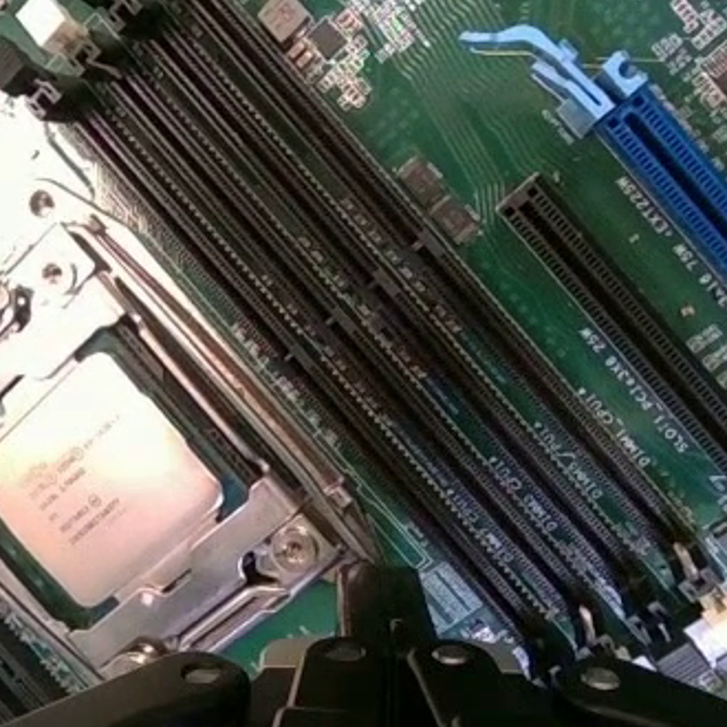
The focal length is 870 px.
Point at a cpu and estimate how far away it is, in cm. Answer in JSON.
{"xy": [91, 483], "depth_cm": 16.9}
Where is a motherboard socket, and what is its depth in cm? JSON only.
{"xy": [71, 371], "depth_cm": 16.6}
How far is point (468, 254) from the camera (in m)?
0.152
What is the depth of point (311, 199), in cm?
15.2
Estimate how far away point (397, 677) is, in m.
0.116
